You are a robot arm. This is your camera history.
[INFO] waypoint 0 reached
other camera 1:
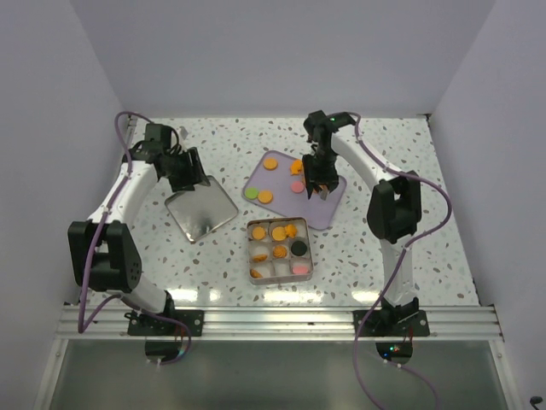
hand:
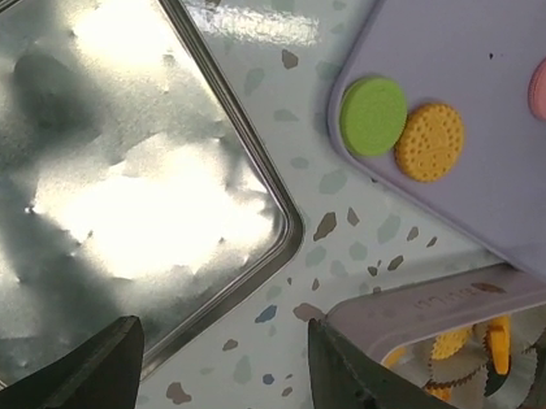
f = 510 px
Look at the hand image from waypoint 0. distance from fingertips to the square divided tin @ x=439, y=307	225 mm.
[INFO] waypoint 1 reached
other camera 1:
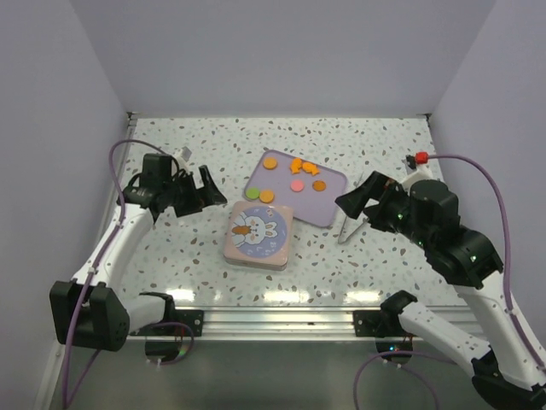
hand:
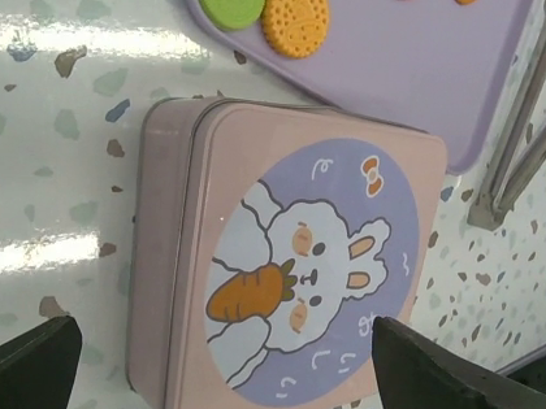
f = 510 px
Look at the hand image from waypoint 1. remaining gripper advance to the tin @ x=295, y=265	94 mm.
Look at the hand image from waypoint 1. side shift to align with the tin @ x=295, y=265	33 mm to the right.
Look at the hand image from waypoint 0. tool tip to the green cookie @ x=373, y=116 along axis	161 mm.
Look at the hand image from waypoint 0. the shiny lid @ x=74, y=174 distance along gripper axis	104 mm.
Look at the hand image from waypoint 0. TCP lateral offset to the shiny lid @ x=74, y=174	75 mm to the left.
